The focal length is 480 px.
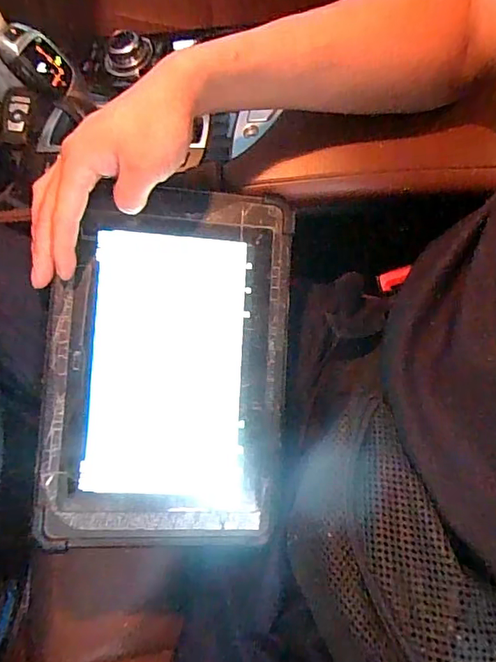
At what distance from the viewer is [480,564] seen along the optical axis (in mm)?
266

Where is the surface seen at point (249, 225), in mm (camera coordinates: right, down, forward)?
(2, -96, 434)

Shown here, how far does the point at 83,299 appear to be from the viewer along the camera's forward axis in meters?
0.404

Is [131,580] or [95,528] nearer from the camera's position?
[95,528]

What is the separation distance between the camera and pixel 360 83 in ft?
1.346

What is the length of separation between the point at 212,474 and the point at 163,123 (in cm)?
28.5

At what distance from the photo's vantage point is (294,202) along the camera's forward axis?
48.0 cm

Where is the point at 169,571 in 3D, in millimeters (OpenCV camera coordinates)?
(-81, 250, 495)

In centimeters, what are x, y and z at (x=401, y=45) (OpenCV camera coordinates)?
(12.6, -23.5, 39.5)

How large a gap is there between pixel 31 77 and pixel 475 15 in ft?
1.297

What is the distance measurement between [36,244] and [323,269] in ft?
1.120

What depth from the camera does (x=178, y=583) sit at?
1.628 feet

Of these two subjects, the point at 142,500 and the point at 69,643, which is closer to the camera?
the point at 142,500

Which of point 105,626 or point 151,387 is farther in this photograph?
point 105,626

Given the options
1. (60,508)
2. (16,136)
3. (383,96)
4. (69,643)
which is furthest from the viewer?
(16,136)

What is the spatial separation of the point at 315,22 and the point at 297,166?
0.391ft

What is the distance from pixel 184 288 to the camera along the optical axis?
0.433 meters

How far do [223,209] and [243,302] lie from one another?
85mm

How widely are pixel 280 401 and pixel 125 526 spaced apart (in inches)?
6.51

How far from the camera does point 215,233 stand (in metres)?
0.430

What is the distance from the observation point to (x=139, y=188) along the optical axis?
1.185 feet

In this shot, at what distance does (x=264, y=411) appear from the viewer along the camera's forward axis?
0.421 m

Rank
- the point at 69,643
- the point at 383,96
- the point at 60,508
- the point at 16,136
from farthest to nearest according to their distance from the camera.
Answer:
the point at 16,136 > the point at 69,643 > the point at 383,96 > the point at 60,508
